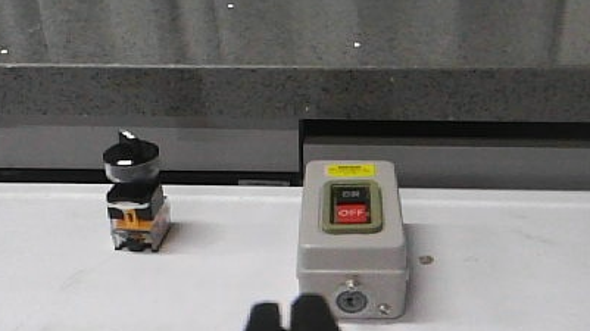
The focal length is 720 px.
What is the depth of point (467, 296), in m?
0.414
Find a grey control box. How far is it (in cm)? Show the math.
Location: (350, 250)
Opposite edges: (299, 239), (405, 239)
Size in the image = 405 - 299 = 106 px
True size ≈ 5.5 cm
Distance from the camera = focal length · true size / size in the image = 720 · 5.5 / 106 = 37.4 cm
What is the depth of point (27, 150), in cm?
55.3
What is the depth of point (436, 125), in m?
0.514
